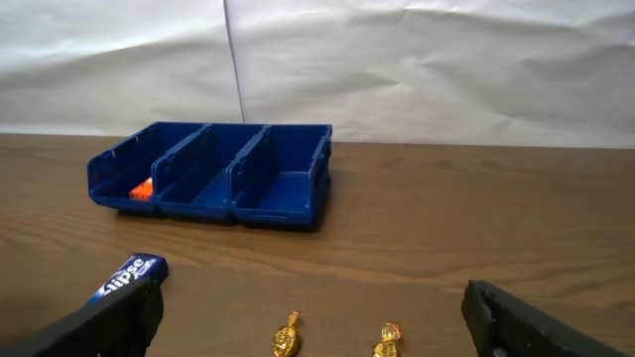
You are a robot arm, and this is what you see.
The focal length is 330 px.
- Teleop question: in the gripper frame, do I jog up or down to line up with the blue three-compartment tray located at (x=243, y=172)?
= down
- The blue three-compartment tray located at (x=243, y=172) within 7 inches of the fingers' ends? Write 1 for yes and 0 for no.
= 0
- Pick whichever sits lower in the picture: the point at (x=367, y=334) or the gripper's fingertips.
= the point at (x=367, y=334)
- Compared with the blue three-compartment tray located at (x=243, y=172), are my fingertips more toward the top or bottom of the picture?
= bottom
